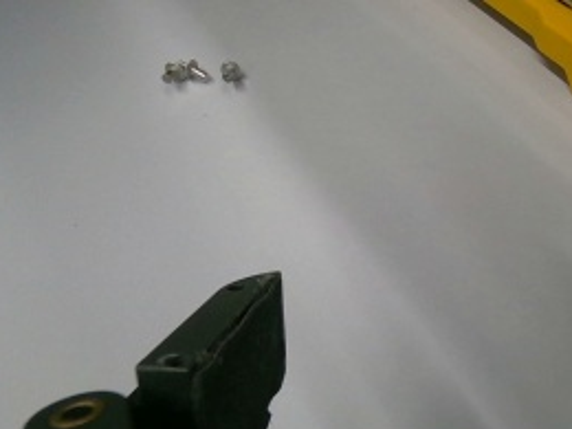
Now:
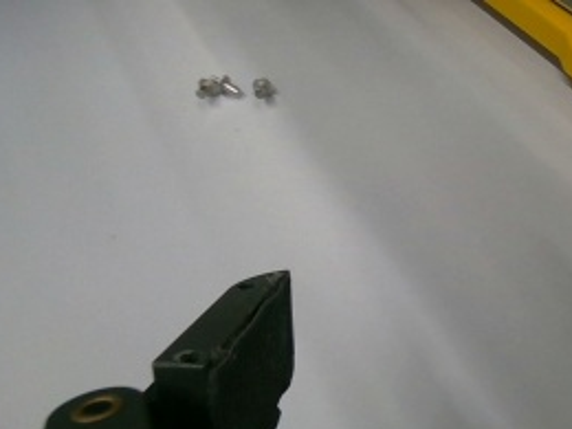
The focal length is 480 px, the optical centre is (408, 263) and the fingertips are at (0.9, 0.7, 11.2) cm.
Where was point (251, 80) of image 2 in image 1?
[218, 64]
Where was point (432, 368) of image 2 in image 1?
[422, 367]
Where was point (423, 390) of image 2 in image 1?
[412, 388]
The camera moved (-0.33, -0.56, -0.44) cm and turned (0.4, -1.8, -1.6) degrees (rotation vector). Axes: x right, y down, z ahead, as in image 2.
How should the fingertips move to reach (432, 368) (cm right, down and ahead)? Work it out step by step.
In image 1: (422, 367)
Lens distortion: small
With the camera's turn undone = (422, 367) rotated by (-0.4, 1.8, 1.6) degrees = (434, 371)
Shift in y = 371 − 368 = 3 px, too small to triangulate
Depth ≈ 17.2 cm
Right of the camera = (x − centre x) × depth ÷ focal length = (432 − 408) × 17.2 ÷ 480 = 0.9 cm
Down from the camera = (y − centre y) × depth ÷ focal length = (368 − 263) × 17.2 ÷ 480 = 3.8 cm
From the fingertips = (right, down, depth) − fingertips = (0.9, 3.8, 17.2) − (0.9, 0.7, 11.2) = (0.0, 3.1, 6.0) cm
Between the fingers? no
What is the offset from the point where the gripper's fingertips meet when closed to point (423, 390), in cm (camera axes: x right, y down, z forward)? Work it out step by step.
In image 1: (412, 388)
Lens distortion: too large to triangulate
Depth ≈ 16.8 cm
Right of the camera = (x − centre x) × depth ÷ focal length = (423 − 408) × 16.8 ÷ 480 = 0.5 cm
Down from the camera = (y − centre y) × depth ÷ focal length = (390 − 263) × 16.8 ÷ 480 = 4.4 cm
From the fingertips = (right, down, depth) − fingertips = (0.5, 4.4, 16.8) − (0.9, 0.7, 11.2) = (-0.4, 3.7, 5.6) cm
Between the fingers? no
